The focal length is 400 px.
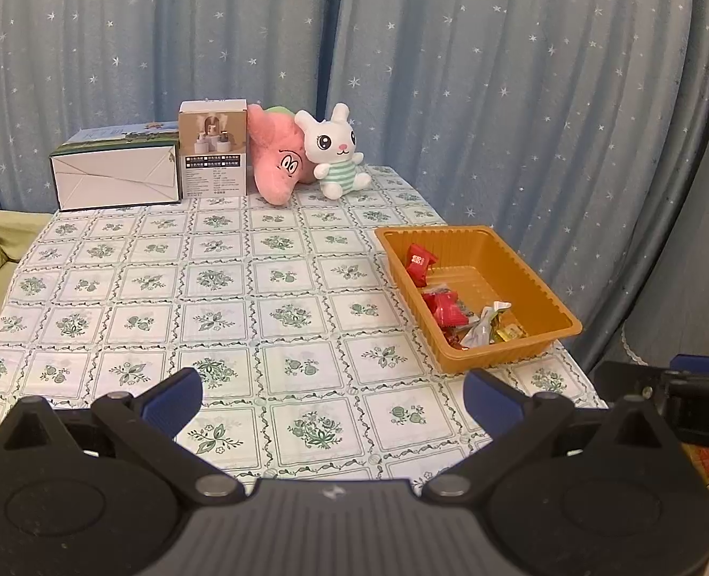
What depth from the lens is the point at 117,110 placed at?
885 mm

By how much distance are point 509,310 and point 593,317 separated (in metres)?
1.054

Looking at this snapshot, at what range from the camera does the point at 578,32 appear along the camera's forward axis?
2.650 ft

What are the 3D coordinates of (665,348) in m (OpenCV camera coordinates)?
(1.032, 0.209, 1.011)

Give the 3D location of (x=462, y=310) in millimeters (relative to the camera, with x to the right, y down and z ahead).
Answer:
(149, 31, 535)

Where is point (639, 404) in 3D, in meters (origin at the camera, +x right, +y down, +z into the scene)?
(0.069, 0.028, 0.075)

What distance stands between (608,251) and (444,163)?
2.102ft

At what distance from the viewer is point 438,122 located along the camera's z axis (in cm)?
100.3

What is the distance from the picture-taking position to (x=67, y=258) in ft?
1.761

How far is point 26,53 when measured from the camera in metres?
0.740

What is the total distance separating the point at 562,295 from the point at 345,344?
1110 millimetres

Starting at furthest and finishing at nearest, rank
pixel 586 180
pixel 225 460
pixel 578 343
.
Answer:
pixel 578 343 > pixel 586 180 > pixel 225 460

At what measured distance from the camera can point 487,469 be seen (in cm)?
6.6

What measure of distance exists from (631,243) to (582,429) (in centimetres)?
141.3

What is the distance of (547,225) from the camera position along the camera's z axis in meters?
1.213

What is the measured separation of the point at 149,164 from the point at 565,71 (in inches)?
42.36

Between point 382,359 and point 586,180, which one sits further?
point 586,180

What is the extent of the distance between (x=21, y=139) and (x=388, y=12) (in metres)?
1.203

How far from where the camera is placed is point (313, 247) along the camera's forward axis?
0.655m

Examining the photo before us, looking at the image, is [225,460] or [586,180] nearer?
[225,460]

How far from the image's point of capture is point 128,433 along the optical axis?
71 millimetres

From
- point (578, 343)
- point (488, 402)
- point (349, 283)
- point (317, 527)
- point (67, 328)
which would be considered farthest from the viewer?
point (578, 343)
